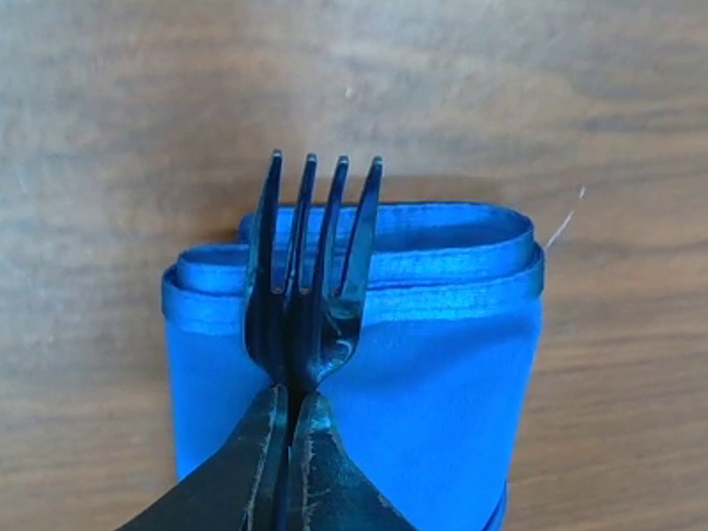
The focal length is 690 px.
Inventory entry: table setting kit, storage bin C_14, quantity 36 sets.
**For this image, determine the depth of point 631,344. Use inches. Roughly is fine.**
8 inches

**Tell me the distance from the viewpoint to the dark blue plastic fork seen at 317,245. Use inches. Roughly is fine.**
6 inches

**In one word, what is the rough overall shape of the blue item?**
Rectangular

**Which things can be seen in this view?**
A fork, a folded blue cloth, gripper fingers and a wood-grain surface.

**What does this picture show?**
A gripper holds a dark fork above a folded blue cloth on a wood-grain surface.

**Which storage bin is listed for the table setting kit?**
Bin C_14

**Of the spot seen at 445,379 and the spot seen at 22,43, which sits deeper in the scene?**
The spot seen at 445,379

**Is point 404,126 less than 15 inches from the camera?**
Yep

